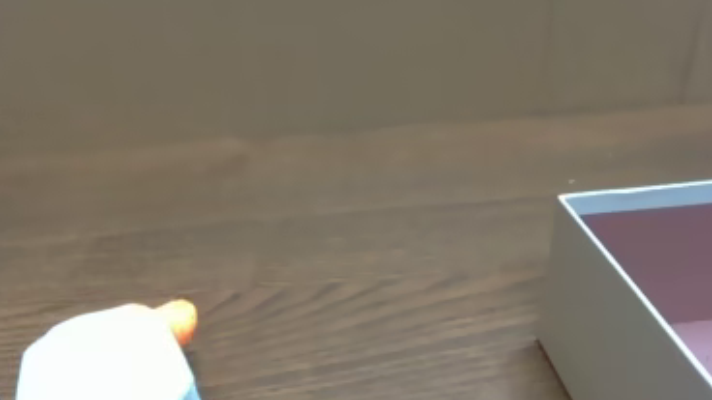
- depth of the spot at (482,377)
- approx. 33.0 cm
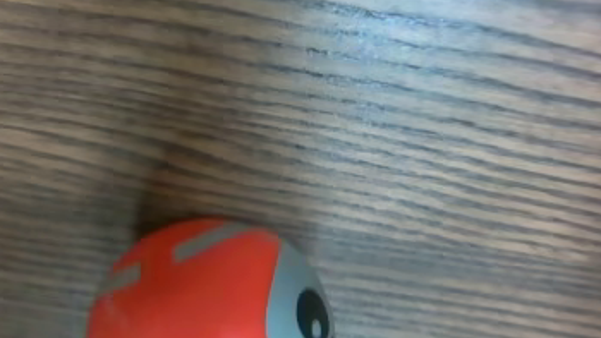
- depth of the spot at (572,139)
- approx. 15.8 cm
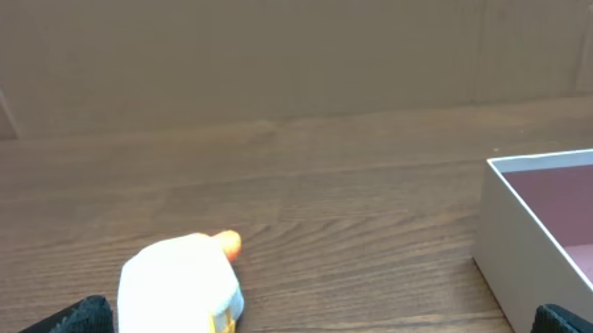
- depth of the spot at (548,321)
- approx. 8.5 cm
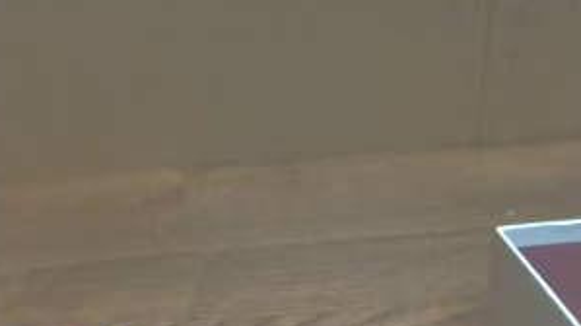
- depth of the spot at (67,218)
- approx. 53.5 cm
